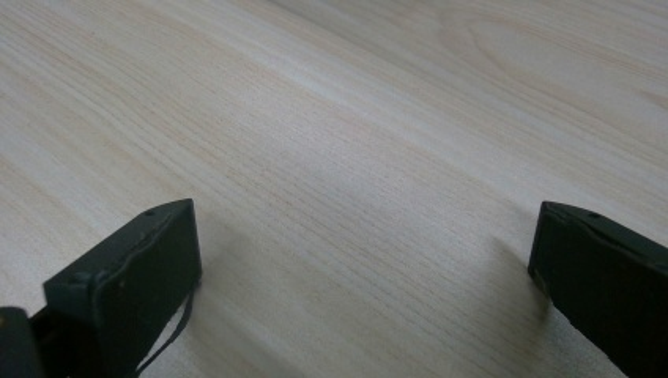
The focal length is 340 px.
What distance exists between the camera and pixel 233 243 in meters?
0.100

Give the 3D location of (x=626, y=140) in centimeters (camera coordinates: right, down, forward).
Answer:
(10.1, -1.7, 11.8)

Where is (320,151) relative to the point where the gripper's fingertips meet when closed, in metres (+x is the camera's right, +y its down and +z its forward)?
(-0.013, -0.019, 0.002)

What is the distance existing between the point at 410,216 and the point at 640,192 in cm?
7.5

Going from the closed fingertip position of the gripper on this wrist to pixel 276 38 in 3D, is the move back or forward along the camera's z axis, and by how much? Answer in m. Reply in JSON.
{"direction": "forward", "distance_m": 0.027}

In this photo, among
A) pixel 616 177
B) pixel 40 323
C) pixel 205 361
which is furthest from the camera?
pixel 616 177

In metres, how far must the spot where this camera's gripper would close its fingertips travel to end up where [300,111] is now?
0.041

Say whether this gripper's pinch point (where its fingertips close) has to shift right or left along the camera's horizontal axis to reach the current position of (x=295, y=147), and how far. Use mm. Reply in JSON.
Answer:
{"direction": "left", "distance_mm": 22}

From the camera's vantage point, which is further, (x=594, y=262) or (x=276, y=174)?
(x=276, y=174)

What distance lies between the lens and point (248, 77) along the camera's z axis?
5.11 inches

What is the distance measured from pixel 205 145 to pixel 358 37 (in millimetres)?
76

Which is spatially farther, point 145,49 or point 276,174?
point 145,49

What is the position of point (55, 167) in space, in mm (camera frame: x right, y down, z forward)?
(-91, -7, 112)

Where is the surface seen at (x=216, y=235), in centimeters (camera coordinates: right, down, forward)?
(-3.5, 1.4, 10.1)

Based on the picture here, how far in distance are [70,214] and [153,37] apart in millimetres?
80

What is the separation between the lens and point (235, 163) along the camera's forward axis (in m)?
0.113

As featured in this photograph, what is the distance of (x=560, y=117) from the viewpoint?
0.401 feet

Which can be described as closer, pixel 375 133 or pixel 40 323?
pixel 40 323

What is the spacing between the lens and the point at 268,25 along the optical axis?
14.3cm

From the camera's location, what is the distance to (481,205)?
106 mm

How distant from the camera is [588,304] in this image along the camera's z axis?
6.9 centimetres

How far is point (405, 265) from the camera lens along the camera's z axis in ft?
0.320

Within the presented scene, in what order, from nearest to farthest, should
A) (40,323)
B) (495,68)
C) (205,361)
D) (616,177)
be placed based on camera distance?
(40,323)
(205,361)
(616,177)
(495,68)

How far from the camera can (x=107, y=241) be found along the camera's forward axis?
0.063 m

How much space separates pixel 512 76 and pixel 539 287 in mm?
80

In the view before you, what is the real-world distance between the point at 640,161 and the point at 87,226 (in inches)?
7.02

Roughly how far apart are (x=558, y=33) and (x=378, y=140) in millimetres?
96
